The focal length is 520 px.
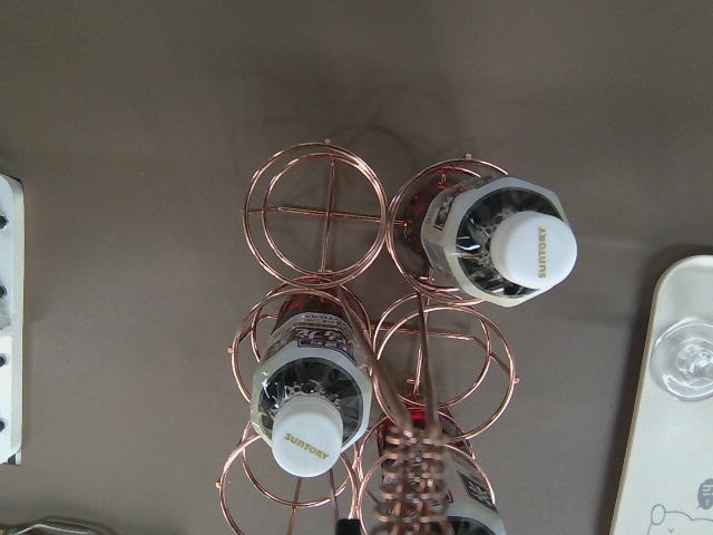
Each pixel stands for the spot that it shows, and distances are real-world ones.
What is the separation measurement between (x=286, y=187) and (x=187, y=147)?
0.281 feet

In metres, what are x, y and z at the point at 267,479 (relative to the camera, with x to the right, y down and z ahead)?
(-0.079, 0.185, 0.459)

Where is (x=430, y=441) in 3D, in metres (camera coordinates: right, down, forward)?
(0.032, 0.075, 0.228)

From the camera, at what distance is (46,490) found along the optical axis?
471mm

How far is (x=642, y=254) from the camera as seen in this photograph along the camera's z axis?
1.347 feet

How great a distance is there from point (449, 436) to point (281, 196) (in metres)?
0.237

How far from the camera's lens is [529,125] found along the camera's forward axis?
1.312ft

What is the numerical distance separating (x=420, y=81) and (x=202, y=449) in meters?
0.360

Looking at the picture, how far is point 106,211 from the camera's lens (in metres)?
0.428

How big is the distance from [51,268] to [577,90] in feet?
1.472

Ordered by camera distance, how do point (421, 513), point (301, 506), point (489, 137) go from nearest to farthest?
1. point (421, 513)
2. point (489, 137)
3. point (301, 506)

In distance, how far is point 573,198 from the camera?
16.01 inches

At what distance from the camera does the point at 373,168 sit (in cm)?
41.1

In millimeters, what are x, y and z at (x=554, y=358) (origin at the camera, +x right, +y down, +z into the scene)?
(163, 72, 428)

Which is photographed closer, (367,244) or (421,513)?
(421,513)

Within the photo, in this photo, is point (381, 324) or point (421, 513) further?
point (381, 324)

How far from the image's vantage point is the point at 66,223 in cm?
43.1

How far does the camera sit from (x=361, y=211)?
16.42 inches

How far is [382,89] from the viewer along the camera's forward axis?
15.80 inches

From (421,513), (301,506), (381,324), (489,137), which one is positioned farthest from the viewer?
(301,506)

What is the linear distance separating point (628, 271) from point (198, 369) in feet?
1.194

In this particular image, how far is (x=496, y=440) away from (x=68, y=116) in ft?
1.455

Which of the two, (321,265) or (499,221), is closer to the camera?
(499,221)
